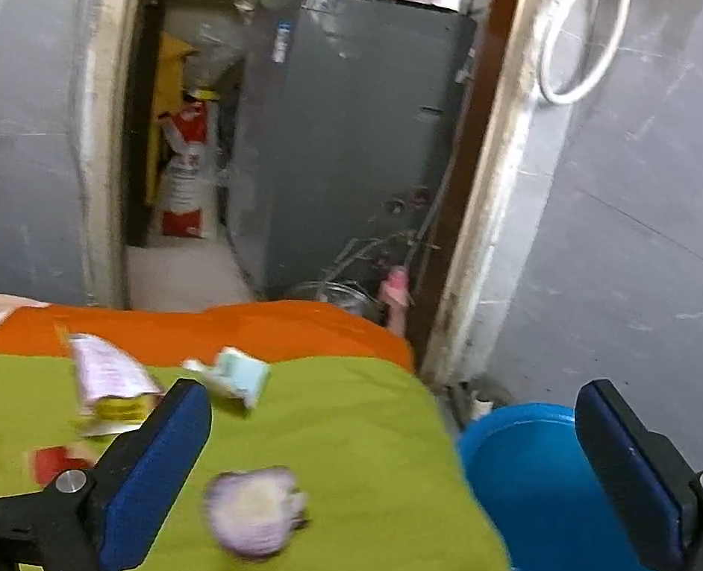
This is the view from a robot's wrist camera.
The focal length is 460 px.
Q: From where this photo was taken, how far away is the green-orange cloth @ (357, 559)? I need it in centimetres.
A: Maybe 18.0cm.
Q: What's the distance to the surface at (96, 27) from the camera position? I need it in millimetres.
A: Roughly 483mm from the viewpoint.
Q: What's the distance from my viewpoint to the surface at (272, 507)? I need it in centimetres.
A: Maybe 19.3cm.
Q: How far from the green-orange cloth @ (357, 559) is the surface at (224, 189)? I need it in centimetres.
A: 153.6cm
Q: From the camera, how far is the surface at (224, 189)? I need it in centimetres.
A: The camera is 157.1cm from the surface at (224, 189).
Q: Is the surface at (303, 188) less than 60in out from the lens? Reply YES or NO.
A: YES
